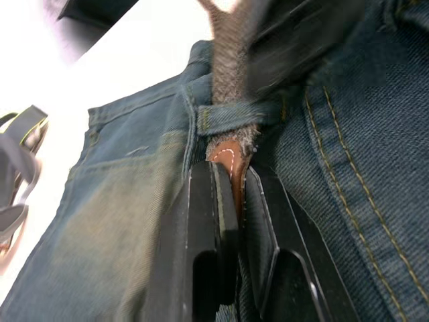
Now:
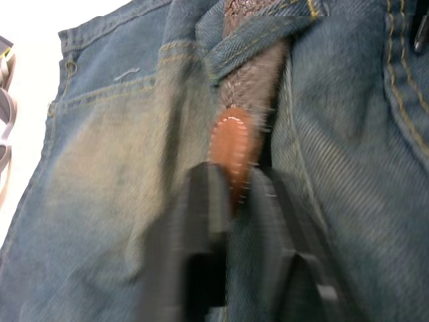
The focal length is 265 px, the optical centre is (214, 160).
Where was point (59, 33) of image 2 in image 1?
[88, 109]
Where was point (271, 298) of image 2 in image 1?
on the gripper
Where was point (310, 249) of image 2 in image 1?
on the gripper
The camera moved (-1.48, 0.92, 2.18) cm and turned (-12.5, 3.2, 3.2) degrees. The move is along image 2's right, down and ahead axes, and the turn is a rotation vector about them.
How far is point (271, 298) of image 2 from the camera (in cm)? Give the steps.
Match in image 1: it moves with the camera, so can't triangulate
Estimated depth ~ 6.2 cm
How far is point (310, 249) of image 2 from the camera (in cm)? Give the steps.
Match in image 1: it moves with the camera, so can't triangulate
Estimated depth ~ 5.8 cm
